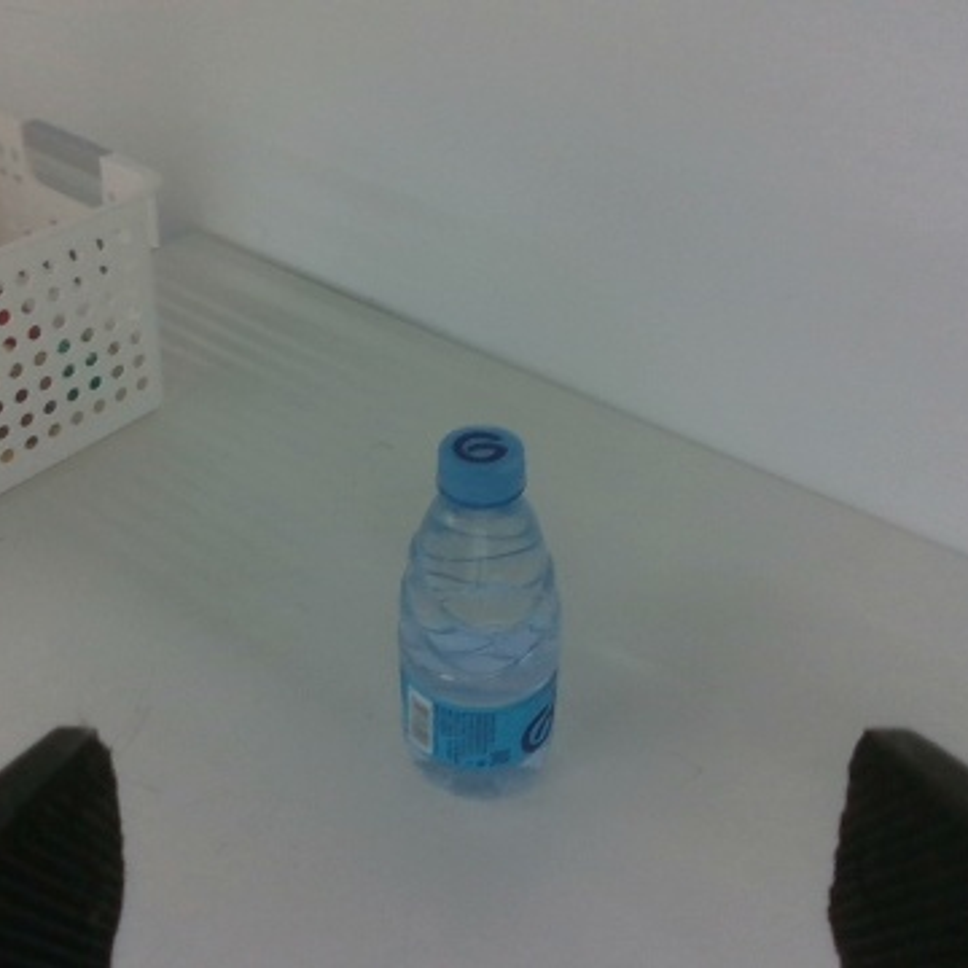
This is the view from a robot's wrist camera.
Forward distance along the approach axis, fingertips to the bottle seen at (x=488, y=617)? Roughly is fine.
31 cm.
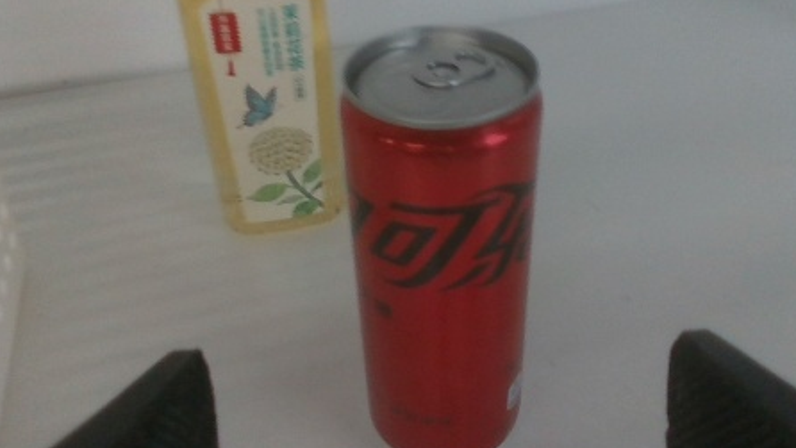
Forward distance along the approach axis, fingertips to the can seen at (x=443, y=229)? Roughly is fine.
10 cm.
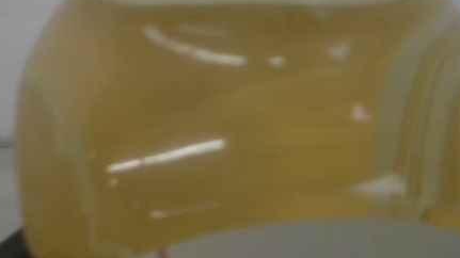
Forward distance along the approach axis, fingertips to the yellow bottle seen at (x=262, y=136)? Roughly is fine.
14 cm.
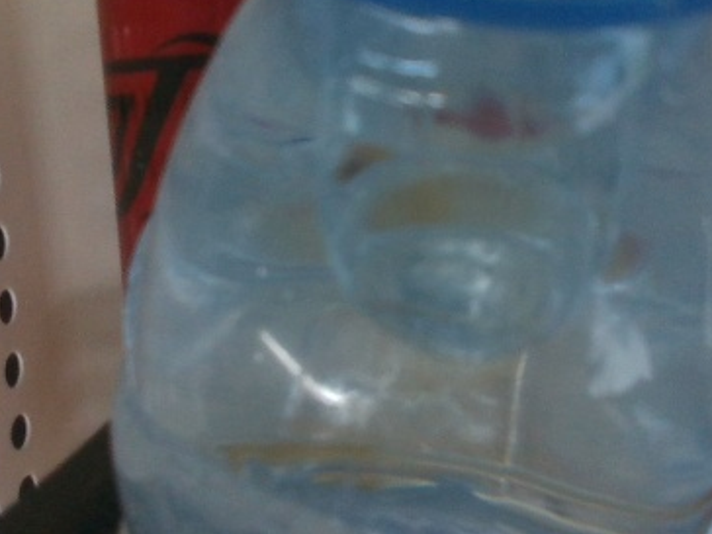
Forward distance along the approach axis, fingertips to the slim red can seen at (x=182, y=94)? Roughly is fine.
11 cm.
